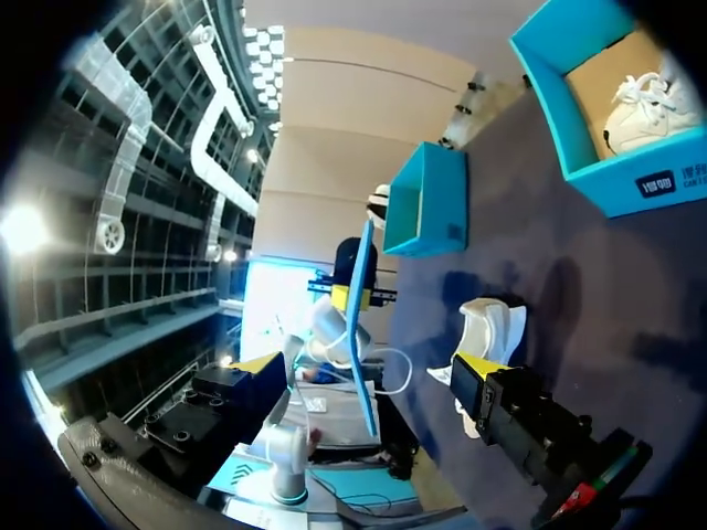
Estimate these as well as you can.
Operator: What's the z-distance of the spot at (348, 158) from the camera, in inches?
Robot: The depth is 85.7 inches.
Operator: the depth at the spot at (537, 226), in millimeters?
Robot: Its depth is about 340 millimeters.
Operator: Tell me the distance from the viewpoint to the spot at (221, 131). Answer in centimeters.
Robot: It's about 423.8 centimeters away.
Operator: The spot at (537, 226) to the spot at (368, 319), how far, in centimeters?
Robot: 204.1 centimeters
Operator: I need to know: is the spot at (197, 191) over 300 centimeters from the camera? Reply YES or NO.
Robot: YES
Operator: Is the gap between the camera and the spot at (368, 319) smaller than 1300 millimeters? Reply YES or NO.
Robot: NO
